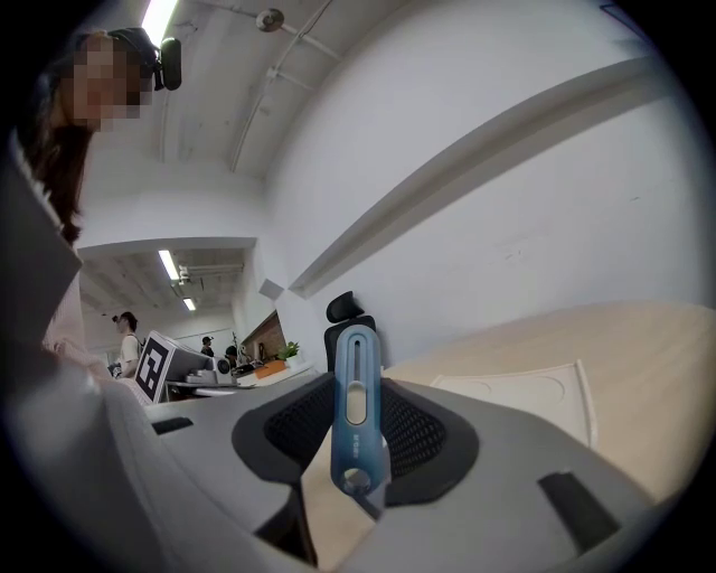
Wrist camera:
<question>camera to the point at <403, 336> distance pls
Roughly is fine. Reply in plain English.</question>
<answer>In camera coordinates, the point at <403, 336> has a depth of 38 inches.</answer>
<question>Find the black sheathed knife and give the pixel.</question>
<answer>I don't see any black sheathed knife in this image.</answer>
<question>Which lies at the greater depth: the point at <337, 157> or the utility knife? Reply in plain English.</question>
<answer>Of the two, the point at <337, 157> and the utility knife, the farther is the point at <337, 157>.</answer>
